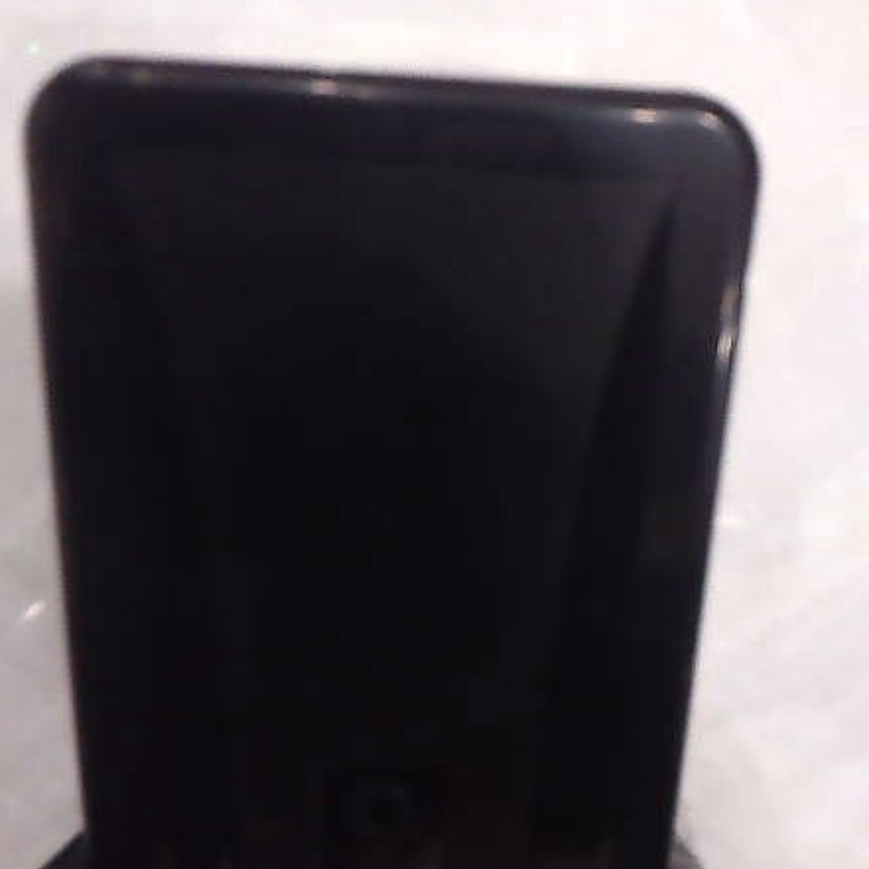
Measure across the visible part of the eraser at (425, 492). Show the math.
Physical span: about 4.8 cm
Endpoints: (56, 492), (716, 492)
Apparent span = 716 - 56 = 660 px
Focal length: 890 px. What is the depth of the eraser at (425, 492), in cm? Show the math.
Distance = focal length * physical span / apparent span = 890 * 4.8 / 660 = 6.5 cm
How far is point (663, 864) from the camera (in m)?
0.072
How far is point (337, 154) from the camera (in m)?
0.060
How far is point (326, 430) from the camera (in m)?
0.065
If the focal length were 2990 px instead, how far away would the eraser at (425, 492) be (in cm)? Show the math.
Distance = focal length * physical span / apparent span = 2990 * 4.8 / 660 = 21.7 cm
